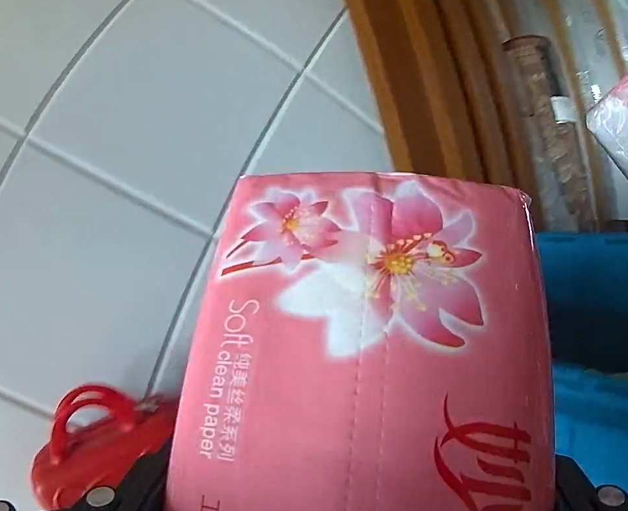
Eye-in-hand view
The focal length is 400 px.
**What's the as-the-crow-flies distance from the spot at x=84, y=19 to the spot at x=395, y=325? Report lengths in centimetres. Round it. Write numbers in words.**
eighty-six centimetres

**Give me the depth of the spot at x=129, y=11. Report lengths in centimetres. Round it. Write numbers in words.**
sixty-five centimetres

**Compare the depth of the spot at x=321, y=387 and the spot at x=84, y=19. Which is farther?**
the spot at x=84, y=19

**Estimate the distance between the camera and the spot at x=395, y=325. Report lengths in centimetres. Round it. Write numbers in words.**
eight centimetres

**Is the spot at x=571, y=265 farther from the camera than the spot at x=179, y=106? Reply YES or NO.**
NO

